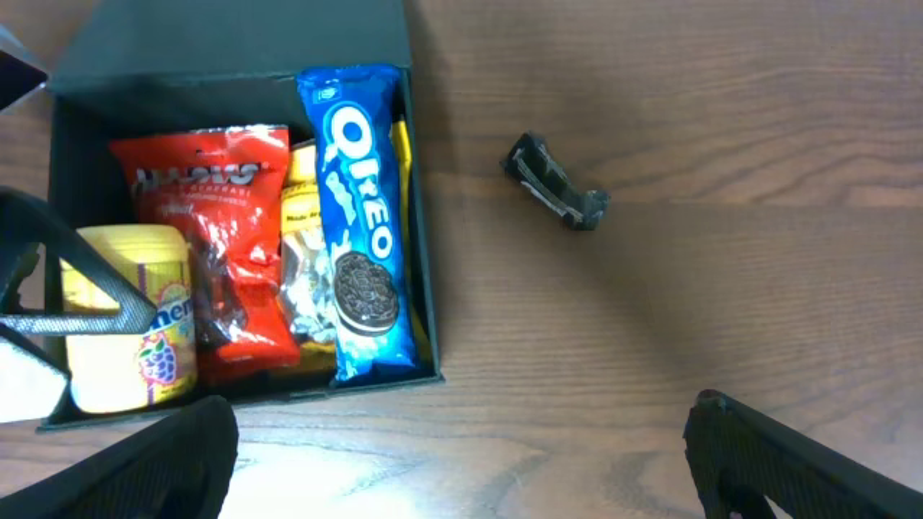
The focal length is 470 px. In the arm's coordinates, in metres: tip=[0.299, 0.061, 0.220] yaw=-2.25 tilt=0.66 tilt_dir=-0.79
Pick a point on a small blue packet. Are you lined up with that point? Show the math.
Small blue packet: pixel (348, 94)
Spot straight below the gripper: (434, 390)
Gap right in the picture ≈ -0.050 m
Gap up in the picture ≈ 0.156 m
Picture right, in the arm's axes = (cos(yaw), sin(yaw)) = (cos(-2.25), sin(-2.25)) = (-0.628, -0.778)
Picture up, in the arm's axes = (-sin(yaw), cos(yaw)) = (0.778, -0.628)
Move = gap right × picture right + gap up × picture up = -0.050 × (-0.628, -0.778) + 0.156 × (0.778, -0.628) = (0.153, -0.059) m
Target = tip + move = (0.299, 0.061) + (0.153, -0.059) = (0.452, 0.002) m
Length of the move = √(0.153² + (-0.059)²) = 0.164 m
Lined up (within 0.02 m)? 0.164 ≥ 0.02, so no
